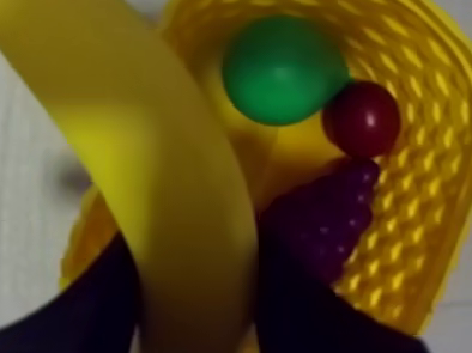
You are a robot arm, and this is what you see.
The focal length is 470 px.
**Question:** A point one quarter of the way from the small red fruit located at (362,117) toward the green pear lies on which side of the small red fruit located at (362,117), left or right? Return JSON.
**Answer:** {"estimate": "left"}

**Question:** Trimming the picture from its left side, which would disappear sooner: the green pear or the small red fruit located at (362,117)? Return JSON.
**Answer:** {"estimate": "the green pear"}

